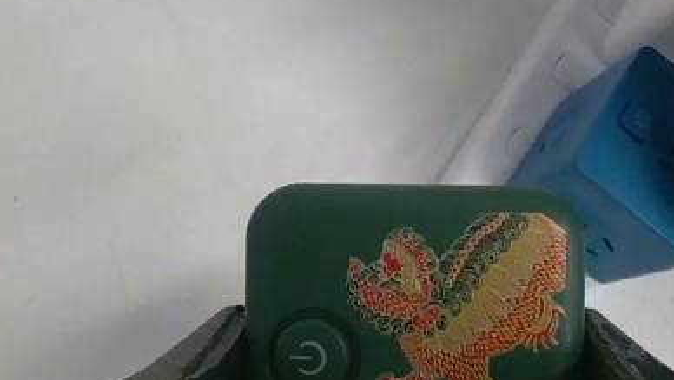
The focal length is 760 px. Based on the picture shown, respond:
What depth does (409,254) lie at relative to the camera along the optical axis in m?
0.119

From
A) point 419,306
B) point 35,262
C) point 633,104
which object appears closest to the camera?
point 419,306

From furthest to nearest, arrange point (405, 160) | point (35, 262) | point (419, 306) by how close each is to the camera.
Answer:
point (405, 160) → point (35, 262) → point (419, 306)

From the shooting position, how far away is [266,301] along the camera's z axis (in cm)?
12.3

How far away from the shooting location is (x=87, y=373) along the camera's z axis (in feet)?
0.917

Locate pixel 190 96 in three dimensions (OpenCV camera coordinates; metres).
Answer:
(-0.057, -0.037, 0.311)

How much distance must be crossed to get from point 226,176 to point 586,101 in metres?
0.142

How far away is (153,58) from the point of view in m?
0.311

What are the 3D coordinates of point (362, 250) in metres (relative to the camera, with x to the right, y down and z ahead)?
(0.004, 0.010, 0.121)

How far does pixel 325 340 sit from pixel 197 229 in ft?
0.613

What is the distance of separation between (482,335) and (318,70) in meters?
0.223

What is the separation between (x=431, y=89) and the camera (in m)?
0.333

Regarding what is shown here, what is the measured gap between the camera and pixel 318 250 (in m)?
0.122

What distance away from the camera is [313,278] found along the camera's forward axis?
0.401ft

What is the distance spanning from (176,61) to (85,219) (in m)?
0.072

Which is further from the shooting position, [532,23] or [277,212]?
[532,23]

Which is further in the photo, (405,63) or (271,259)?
(405,63)

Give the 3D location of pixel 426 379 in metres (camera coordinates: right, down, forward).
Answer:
(0.014, 0.030, 0.117)

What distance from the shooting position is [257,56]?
32.0 cm

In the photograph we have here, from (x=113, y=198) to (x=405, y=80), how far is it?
13.0cm

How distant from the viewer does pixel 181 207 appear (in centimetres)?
30.0

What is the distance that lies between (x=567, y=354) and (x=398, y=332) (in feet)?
0.088
